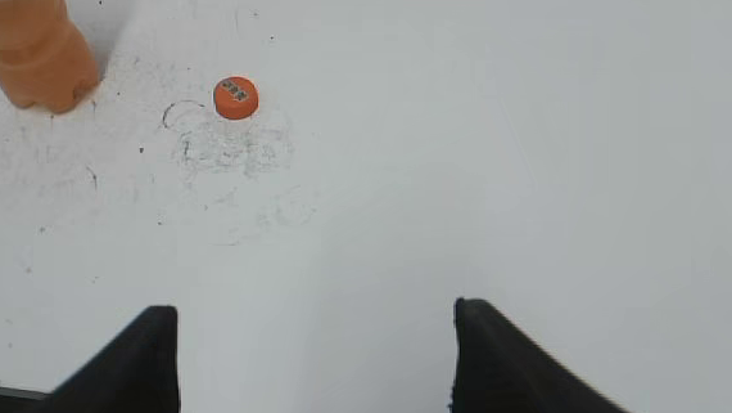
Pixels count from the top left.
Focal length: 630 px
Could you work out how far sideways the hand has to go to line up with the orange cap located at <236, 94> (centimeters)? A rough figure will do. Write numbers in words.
Left by five centimetres
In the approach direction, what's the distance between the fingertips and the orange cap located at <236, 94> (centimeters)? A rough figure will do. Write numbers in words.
Thirty-two centimetres
